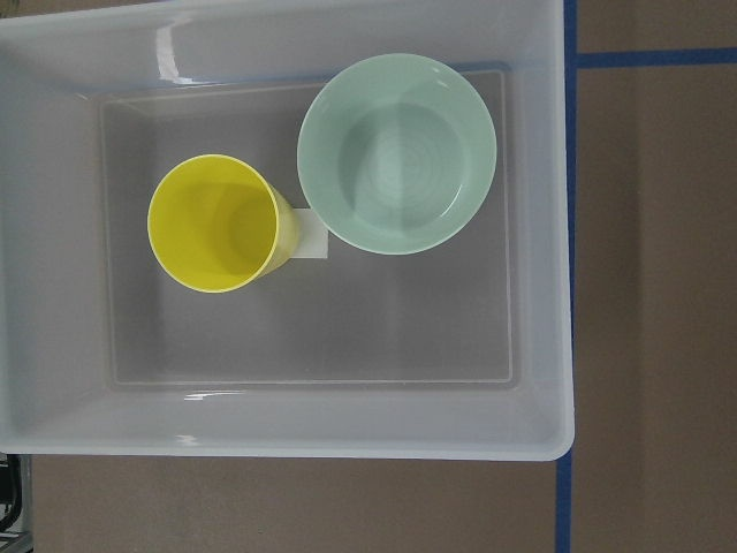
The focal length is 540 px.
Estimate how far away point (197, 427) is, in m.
0.321
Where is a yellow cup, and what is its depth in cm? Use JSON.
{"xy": [223, 229], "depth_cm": 36.8}
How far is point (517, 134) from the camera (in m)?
0.354
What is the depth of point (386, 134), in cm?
36.3
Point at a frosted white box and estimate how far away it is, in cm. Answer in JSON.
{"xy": [431, 354], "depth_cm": 36.7}
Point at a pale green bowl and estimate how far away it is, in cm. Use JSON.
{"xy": [397, 144], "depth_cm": 36.2}
